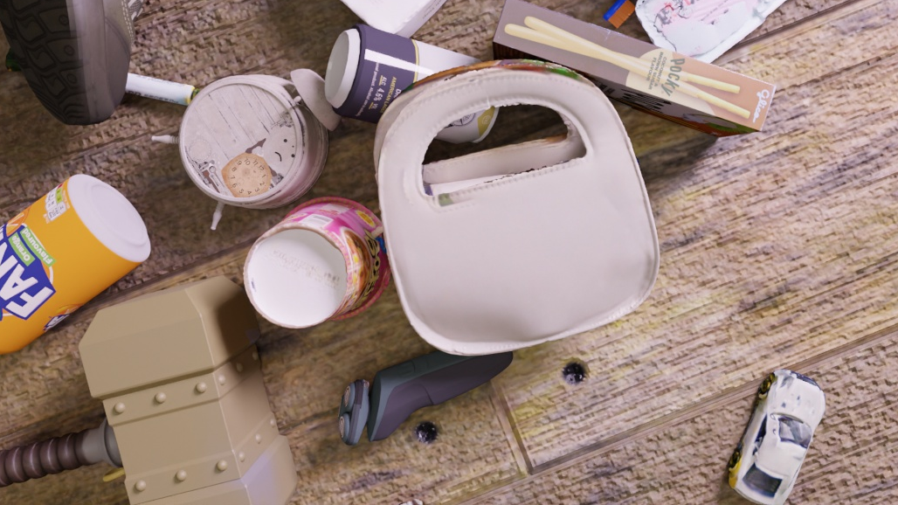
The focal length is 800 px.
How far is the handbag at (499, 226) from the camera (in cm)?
56.4
